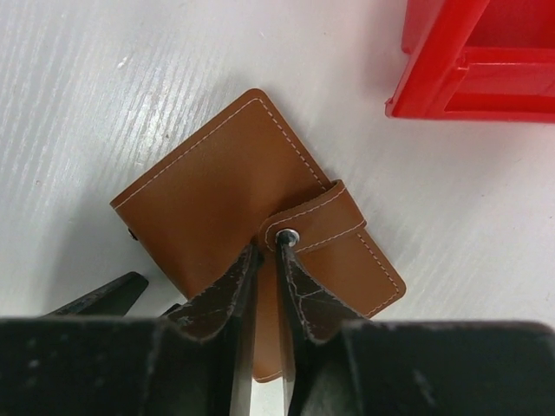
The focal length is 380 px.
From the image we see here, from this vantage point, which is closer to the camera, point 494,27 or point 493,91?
point 493,91

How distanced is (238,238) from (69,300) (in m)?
0.086

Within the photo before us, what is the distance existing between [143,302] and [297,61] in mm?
125

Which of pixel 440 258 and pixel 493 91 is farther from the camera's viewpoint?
pixel 440 258

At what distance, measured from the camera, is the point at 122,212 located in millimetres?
154

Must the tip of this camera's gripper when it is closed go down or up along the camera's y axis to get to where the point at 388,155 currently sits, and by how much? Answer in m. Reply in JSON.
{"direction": "up", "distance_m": 0.039}

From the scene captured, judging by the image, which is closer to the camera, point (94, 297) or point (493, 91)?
point (493, 91)

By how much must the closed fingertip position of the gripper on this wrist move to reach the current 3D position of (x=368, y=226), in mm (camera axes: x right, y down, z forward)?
(45, -9, 14)

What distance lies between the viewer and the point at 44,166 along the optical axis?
155mm

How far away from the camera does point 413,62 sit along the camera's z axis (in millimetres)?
104

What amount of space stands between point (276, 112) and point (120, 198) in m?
0.073

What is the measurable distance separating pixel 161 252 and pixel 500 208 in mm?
146

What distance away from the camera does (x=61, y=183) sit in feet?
0.514

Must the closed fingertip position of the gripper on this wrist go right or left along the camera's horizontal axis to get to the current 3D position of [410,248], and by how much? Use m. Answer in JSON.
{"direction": "right", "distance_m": 0.064}

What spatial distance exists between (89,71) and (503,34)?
0.527ft

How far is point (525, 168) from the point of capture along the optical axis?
158mm

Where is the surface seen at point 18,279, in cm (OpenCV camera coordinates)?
(-11.9, 3.3, 16.7)

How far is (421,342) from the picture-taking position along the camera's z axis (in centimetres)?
3.3

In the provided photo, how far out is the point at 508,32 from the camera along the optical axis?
0.144 metres

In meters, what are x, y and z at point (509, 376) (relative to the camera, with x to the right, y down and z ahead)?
(0.019, 0.014, 0.031)

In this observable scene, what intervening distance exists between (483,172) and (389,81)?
5.5 centimetres

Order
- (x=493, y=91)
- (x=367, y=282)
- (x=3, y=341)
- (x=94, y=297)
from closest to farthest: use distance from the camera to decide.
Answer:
1. (x=3, y=341)
2. (x=493, y=91)
3. (x=94, y=297)
4. (x=367, y=282)

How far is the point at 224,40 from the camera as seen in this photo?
0.144 meters

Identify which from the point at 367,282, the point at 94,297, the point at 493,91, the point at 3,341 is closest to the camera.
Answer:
the point at 3,341

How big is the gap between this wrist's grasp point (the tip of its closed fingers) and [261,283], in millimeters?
19

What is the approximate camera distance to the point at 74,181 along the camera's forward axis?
157 mm

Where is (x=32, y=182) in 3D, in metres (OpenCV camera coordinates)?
(-0.105, -0.011, 0.156)
